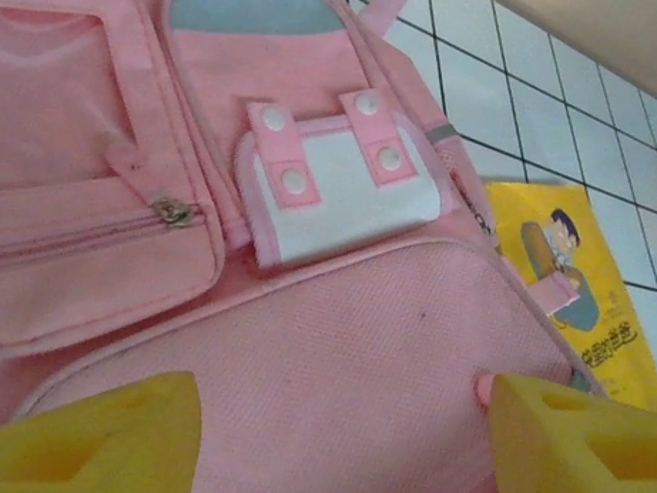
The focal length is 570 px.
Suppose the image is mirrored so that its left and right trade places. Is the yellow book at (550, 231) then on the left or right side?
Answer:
Left
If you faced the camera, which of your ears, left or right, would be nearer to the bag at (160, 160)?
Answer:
Right
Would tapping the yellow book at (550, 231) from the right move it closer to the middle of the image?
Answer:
Yes
